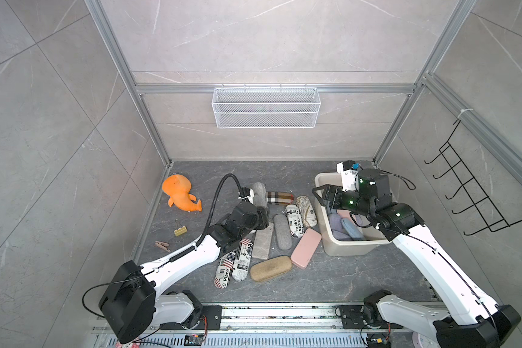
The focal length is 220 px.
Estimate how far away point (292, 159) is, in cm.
127.6
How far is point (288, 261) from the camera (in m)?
0.851
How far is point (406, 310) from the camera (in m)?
0.551
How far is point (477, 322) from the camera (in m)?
0.377
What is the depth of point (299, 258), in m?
0.858
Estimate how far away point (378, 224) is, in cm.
50.7
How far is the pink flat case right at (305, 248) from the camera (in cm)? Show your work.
Edge pixels: (296, 267), (314, 230)
Real size ~ 17.4 cm
Size in pixels = sqrt((314 - 296)**2 + (267 - 230)**2) = 41 px
Depth = focal length * real size / size in pixels = 220 * 17.4 / 41 = 93.4 cm
